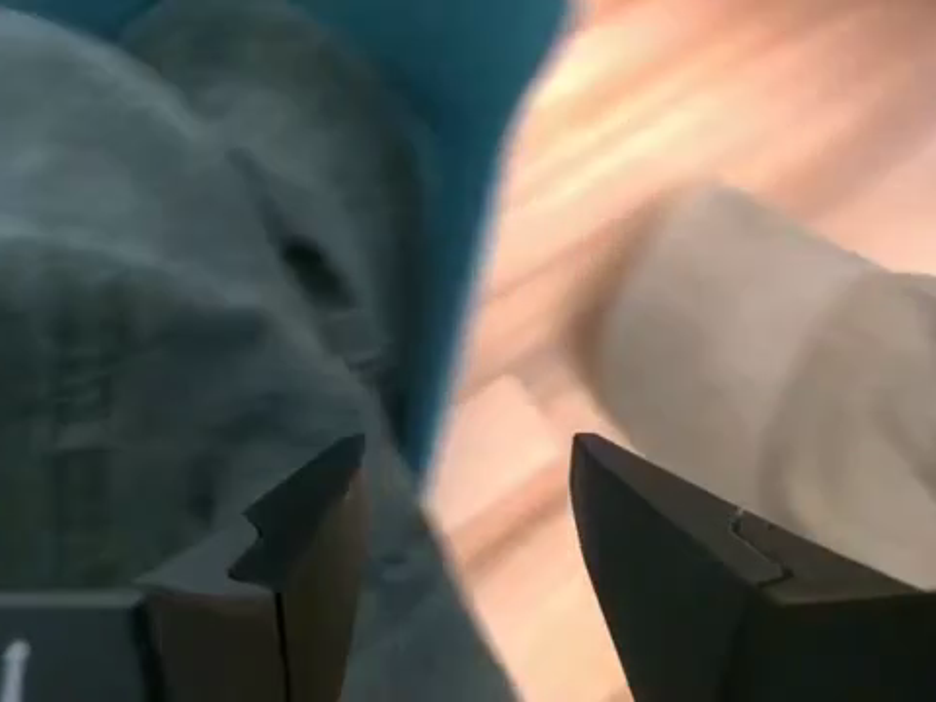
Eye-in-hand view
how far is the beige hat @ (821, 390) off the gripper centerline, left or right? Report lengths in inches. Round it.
6 in to the right
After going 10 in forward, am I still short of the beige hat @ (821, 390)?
No
